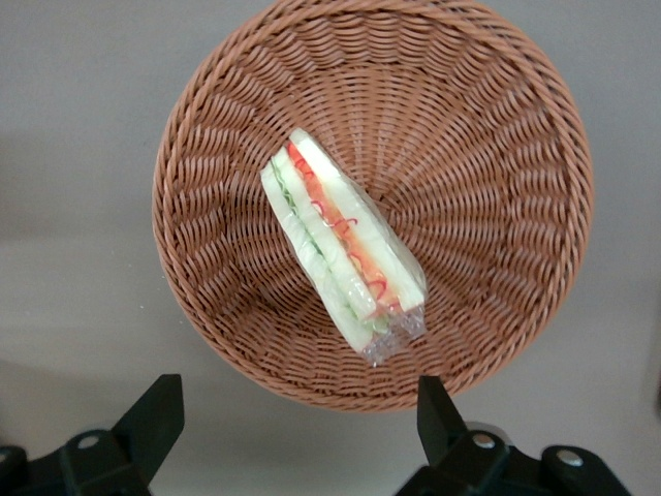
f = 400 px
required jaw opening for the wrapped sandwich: 5.6cm
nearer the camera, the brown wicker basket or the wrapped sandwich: the wrapped sandwich
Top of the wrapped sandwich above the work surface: 13.3cm
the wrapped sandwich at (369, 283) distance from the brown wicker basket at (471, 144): 14.7cm
